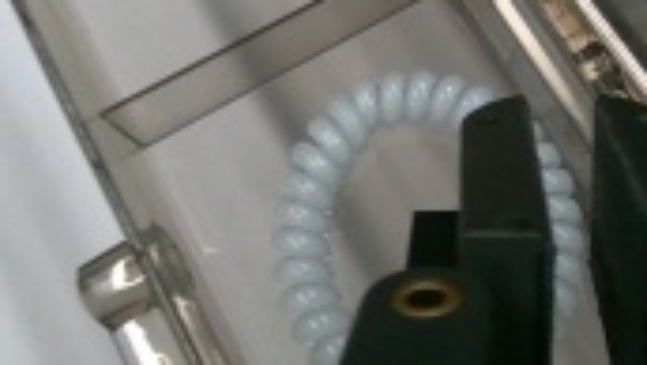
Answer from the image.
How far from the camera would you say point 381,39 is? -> Depth: 217 millimetres.
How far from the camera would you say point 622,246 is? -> Depth: 82 millimetres.
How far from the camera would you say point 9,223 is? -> Depth: 213 millimetres.
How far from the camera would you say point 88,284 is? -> Depth: 122 millimetres.
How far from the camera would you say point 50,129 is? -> Depth: 219 millimetres.
